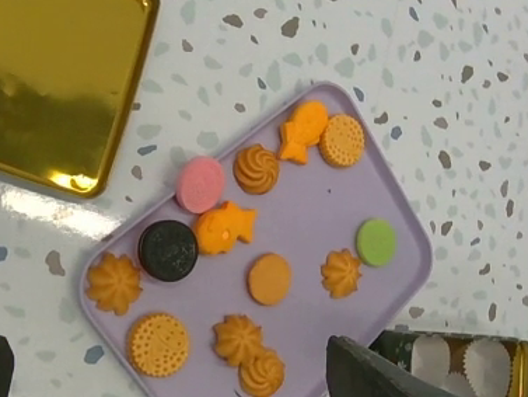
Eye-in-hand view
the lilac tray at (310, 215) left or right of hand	Right
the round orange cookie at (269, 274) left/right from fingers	Right 7.0 cm
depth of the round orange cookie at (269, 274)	45.4 cm
